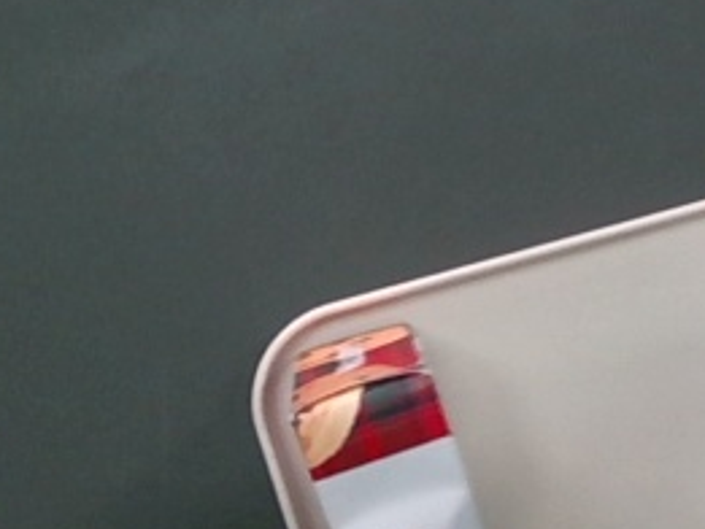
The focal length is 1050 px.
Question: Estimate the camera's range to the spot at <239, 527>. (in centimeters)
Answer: Approximately 29.3 cm

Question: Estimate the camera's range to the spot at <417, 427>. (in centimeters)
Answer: Approximately 25.4 cm

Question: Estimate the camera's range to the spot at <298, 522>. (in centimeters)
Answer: Approximately 29.3 cm

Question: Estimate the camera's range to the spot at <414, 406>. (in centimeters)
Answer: Approximately 25.5 cm

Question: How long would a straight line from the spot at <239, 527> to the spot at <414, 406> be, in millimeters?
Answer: Approximately 70 mm

